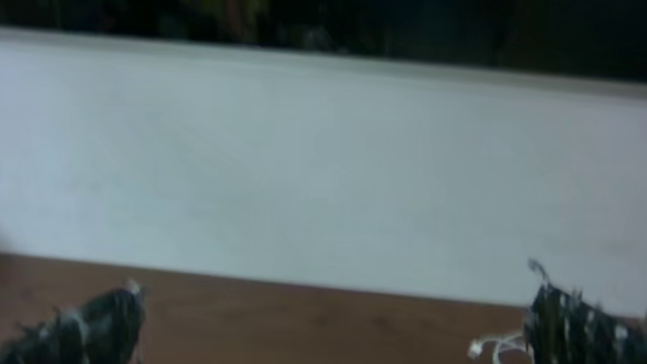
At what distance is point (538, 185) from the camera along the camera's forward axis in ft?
2.03

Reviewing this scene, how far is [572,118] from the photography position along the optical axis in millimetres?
585

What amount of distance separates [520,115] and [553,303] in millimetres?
574

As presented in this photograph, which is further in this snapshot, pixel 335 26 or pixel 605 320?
pixel 335 26

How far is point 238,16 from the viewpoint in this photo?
2.009 ft

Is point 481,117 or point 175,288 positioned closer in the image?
point 481,117

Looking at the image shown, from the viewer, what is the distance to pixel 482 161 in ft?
2.00

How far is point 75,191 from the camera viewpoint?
25.68 inches

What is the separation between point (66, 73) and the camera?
0.59 metres

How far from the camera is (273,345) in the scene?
53.6 centimetres

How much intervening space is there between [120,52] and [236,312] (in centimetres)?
42.5

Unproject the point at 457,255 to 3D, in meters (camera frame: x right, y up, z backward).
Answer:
(0.225, -0.123, -0.659)

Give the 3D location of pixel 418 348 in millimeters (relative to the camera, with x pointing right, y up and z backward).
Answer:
(134, -234, -552)

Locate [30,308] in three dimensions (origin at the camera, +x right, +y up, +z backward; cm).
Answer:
(-42.1, -18.2, -56.0)

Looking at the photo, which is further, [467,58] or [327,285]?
[327,285]

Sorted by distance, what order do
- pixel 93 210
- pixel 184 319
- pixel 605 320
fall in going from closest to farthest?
pixel 605 320 → pixel 184 319 → pixel 93 210

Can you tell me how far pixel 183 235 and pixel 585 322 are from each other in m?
0.67

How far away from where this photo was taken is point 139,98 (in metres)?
0.60

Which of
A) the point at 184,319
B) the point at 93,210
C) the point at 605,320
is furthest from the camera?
the point at 93,210

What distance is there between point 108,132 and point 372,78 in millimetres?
421

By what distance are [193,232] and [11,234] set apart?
328 mm

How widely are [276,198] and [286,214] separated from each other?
0.03 m

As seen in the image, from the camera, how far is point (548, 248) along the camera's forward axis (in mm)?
649
